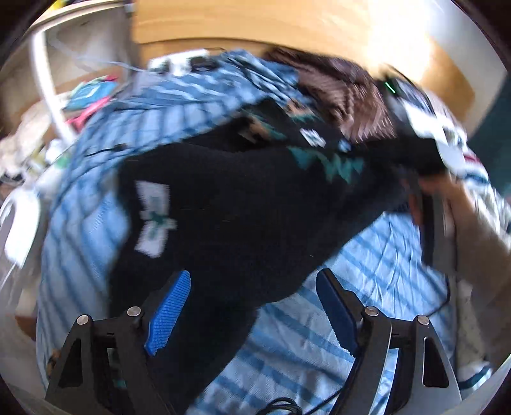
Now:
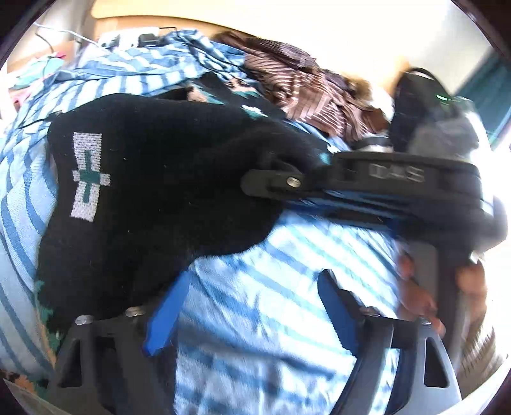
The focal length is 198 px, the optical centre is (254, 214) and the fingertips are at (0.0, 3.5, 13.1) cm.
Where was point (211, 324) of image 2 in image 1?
[267, 335]
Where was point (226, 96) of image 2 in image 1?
[284, 125]
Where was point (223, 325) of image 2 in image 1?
[277, 336]
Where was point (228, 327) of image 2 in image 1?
[280, 339]
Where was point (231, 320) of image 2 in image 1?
[284, 333]
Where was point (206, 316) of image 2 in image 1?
[264, 328]
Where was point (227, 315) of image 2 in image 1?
[282, 329]
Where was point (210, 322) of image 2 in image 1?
[266, 333]
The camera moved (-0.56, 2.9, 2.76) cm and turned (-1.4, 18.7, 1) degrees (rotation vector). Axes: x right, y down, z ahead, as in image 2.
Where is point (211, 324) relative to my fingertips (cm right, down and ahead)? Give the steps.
Match in image 1: (267, 335)
Lens distortion: too large to triangulate
Depth ≈ 15.3 cm
Right of the camera ≈ -3.8 cm
Down from the camera ≈ 9.8 cm
From the fingertips = (right, down, depth) − fingertips = (-3.8, 9.8, 15.3) − (0.0, 3.5, 13.1) = (-3.8, 6.3, 2.2) cm
Between the fingers? no
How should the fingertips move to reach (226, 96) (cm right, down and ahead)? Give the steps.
Match in image 1: (284, 125)
Lens distortion: too large to triangulate
Depth ≈ 27.2 cm
Right of the camera ≈ -4.4 cm
Down from the camera ≈ -18.8 cm
From the fingertips = (right, down, depth) − fingertips = (-4.4, -18.8, 27.2) − (0.0, 3.5, 13.1) = (-4.4, -22.3, 14.1) cm
Between the fingers? no
